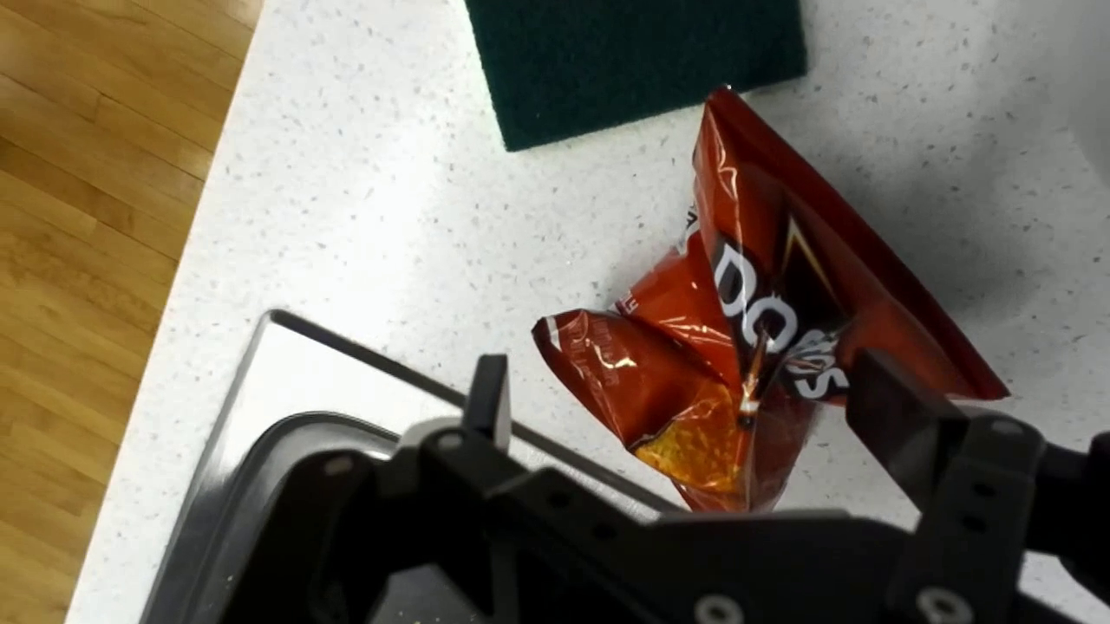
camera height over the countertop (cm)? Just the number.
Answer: 25.6
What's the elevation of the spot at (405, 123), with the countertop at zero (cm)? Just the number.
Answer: 0.0
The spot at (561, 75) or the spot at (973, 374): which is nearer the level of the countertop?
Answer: spot at (561, 75)
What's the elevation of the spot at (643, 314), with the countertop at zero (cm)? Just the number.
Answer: 3.6
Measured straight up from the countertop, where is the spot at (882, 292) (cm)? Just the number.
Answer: 6.2
